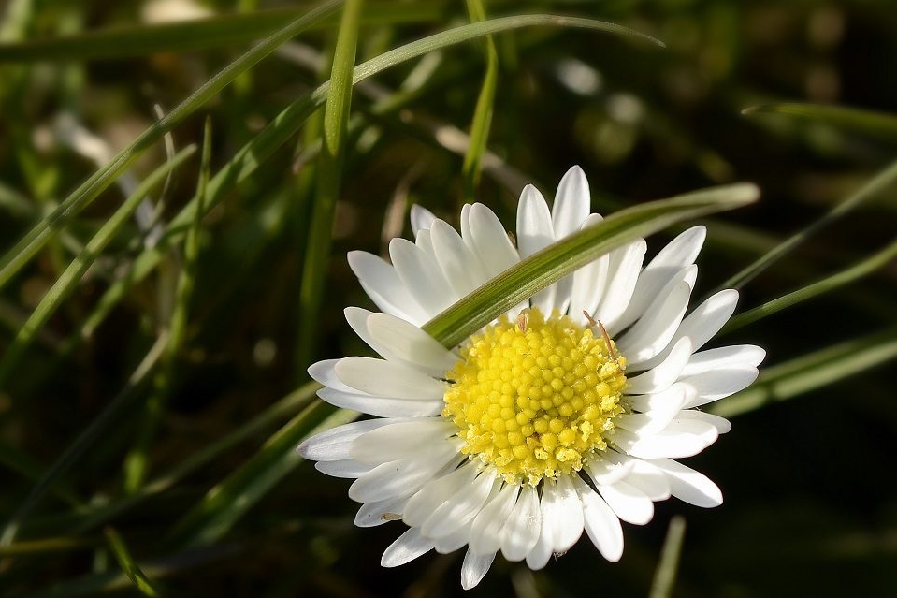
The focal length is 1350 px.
Using depth, how far is the yellow pollen disc at pixel x=535, y=395 from the thin grass leaf at pixel x=160, y=36? Roughly is fine. Tell me briefly.
Answer:
Around 3 centimetres.
How far into the scene is the yellow pollen disc, counting from the camera? Roughly is fine. Tell me briefly.
Answer:
It's 7 centimetres away.
Depth of the curved grass blade at pixel x=580, y=255 from the viewer? Roughly is fine. Tell me briefly.
Answer:
About 6 centimetres.
How far away does the thin grass leaf at pixel x=160, y=36 sit from the point where this was shot? Roughly is fine. Tell me briefly.
Answer:
The thin grass leaf at pixel x=160, y=36 sits about 7 centimetres away.
Please tell me the depth of the white daisy as seen from the camera. Roughly is fine. Tell me briefly.
Answer:
The camera is 7 centimetres from the white daisy.
Am I right that the grass blade at pixel x=339, y=110 is closer to the camera than pixel x=745, y=468, or not?
Answer:
yes
